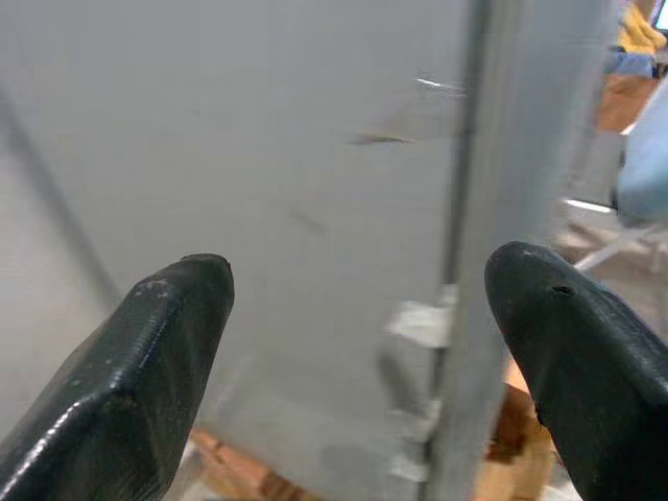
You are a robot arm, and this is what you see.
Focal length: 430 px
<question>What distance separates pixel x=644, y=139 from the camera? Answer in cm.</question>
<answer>88.9 centimetres</answer>
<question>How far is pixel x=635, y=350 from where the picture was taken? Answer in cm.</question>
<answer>6.2 centimetres</answer>
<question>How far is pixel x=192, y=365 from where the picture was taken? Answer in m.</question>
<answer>0.076 metres</answer>
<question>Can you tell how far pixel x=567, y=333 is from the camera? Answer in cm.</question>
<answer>7.2 centimetres</answer>
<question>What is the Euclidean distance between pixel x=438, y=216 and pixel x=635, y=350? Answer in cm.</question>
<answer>14.0 centimetres</answer>
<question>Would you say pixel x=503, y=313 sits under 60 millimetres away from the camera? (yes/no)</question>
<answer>no</answer>
